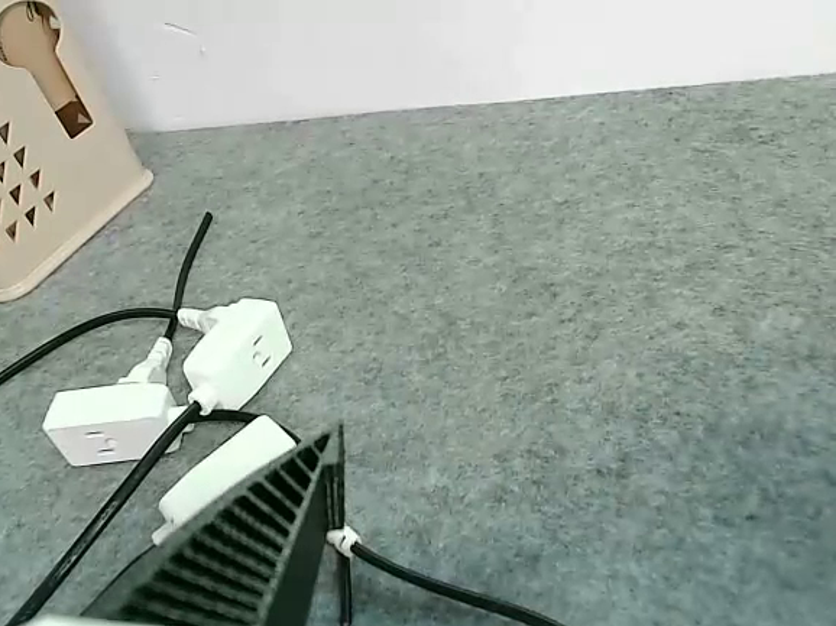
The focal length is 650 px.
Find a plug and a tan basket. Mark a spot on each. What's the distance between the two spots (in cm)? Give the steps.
Plug: pixel (236, 357), depth ≈ 26.8 cm
Tan basket: pixel (12, 194), depth ≈ 37.9 cm
Offset across the image ≈ 17.8 cm
Depth offset = 37.9 - 26.8 = 11.1 cm
Total distance = √(offset across the image² + depth offset²) = √(17.8² + 11.1²) = 21.0 cm
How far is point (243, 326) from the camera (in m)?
0.275
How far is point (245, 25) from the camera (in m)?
0.443
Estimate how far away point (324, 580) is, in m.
0.217
